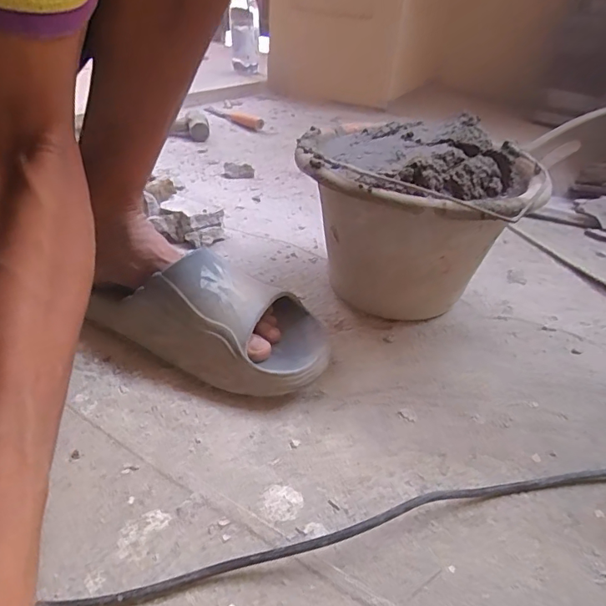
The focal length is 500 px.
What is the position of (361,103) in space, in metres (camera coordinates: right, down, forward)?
(0.155, -0.534, 1.326)

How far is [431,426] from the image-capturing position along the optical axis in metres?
0.421

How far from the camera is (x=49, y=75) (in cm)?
24.4

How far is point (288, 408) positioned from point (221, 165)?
57.4cm

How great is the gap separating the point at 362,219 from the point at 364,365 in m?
0.141

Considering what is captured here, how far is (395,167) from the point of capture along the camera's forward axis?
1.475ft

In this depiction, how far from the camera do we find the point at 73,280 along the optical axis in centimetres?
25.3

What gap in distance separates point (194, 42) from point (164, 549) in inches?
13.41

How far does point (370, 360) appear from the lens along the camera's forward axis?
490mm

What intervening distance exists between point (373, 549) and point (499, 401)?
198 millimetres

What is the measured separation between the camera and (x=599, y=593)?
317 millimetres

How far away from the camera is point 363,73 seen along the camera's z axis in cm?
129.6

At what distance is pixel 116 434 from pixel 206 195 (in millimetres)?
504

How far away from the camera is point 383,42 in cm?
122.6

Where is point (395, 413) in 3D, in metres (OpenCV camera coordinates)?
(0.080, 0.096, 0.432)

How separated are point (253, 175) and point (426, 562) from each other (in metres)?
0.694

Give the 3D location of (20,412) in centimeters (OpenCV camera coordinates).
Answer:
(-11.5, 4.5, 20.1)

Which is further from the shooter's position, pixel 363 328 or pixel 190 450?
pixel 363 328

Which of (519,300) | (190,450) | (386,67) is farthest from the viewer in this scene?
(386,67)

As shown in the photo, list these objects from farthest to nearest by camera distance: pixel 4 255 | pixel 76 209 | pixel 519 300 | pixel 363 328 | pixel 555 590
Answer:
pixel 519 300 → pixel 363 328 → pixel 555 590 → pixel 76 209 → pixel 4 255

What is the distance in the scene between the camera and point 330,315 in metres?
0.552

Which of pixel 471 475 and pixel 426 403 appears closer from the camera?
pixel 471 475

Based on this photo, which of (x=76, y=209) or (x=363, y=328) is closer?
(x=76, y=209)
